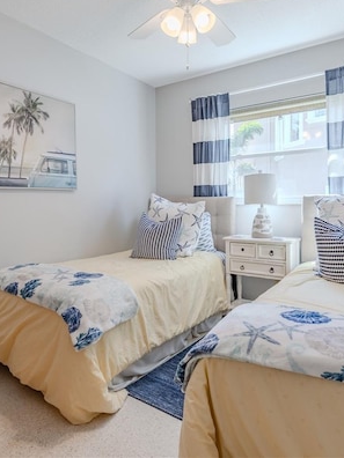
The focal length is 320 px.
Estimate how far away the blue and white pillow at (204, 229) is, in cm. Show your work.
Edges: (209, 212), (204, 251)
True size ≈ 37.1 cm
Size in the image = √((209 − 204)² + (251 − 212)²) = 39 px
Depth = focal length × true size / size in the image = 320 × 37.1 / 39 = 304.4 cm
